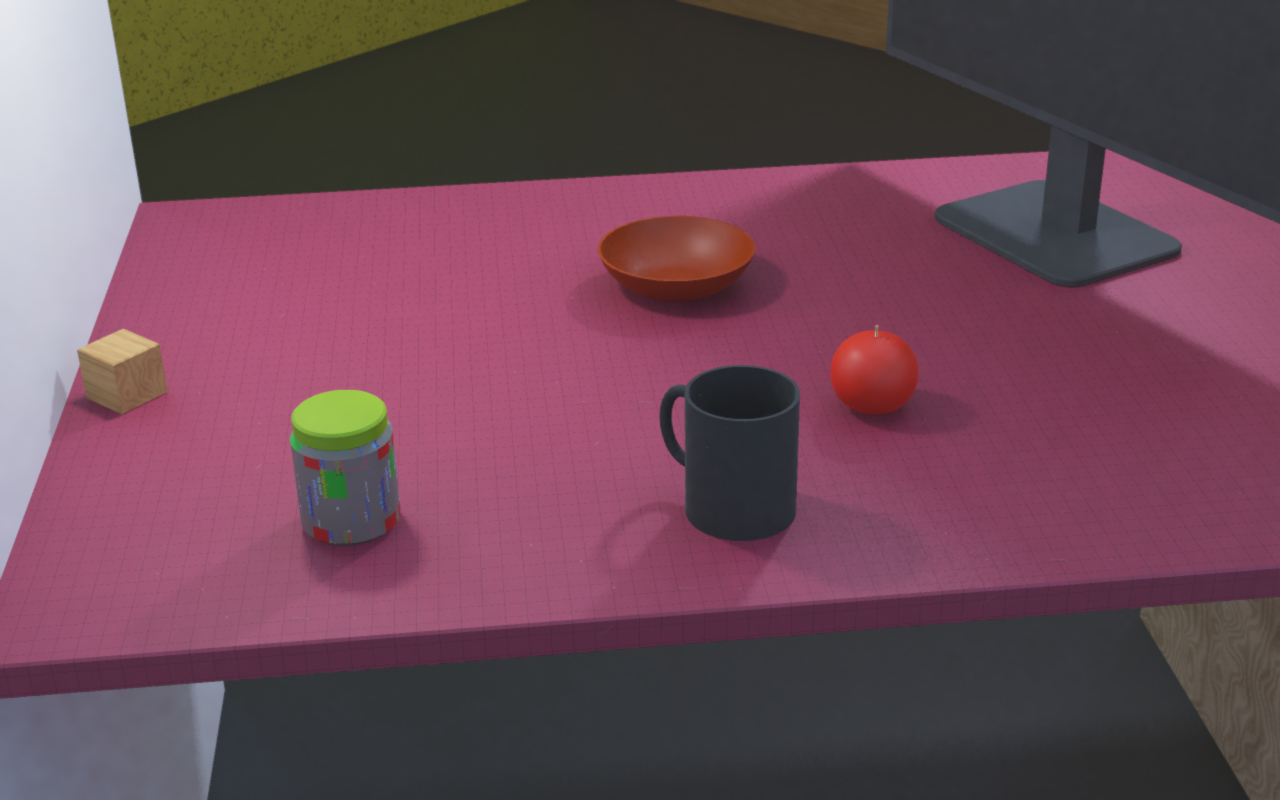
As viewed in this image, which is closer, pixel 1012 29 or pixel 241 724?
pixel 1012 29

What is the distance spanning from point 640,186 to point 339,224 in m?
0.34

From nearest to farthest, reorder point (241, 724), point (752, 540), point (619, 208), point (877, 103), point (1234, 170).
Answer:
point (752, 540)
point (1234, 170)
point (619, 208)
point (241, 724)
point (877, 103)

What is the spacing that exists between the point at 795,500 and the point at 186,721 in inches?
38.03

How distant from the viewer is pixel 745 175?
197.2cm

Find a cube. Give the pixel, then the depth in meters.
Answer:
(122, 371), 1.500 meters

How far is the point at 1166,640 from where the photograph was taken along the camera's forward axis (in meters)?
2.30

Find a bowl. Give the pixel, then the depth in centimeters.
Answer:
(676, 256), 176.1 centimeters

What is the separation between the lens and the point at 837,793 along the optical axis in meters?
2.09

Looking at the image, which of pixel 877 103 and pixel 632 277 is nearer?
pixel 632 277

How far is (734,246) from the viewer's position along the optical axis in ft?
5.70

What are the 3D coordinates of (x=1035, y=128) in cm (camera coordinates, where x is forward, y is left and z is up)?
(403.5, -92.1, 63.2)

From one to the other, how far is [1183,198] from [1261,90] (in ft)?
1.24

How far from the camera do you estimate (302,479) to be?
4.293 feet

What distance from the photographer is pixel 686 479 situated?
134.1 cm

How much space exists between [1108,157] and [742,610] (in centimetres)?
98.2

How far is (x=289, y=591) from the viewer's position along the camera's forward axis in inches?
50.40

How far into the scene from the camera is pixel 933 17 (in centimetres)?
188.7

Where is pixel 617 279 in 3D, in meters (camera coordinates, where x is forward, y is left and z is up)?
(1.674, 0.022, 0.116)
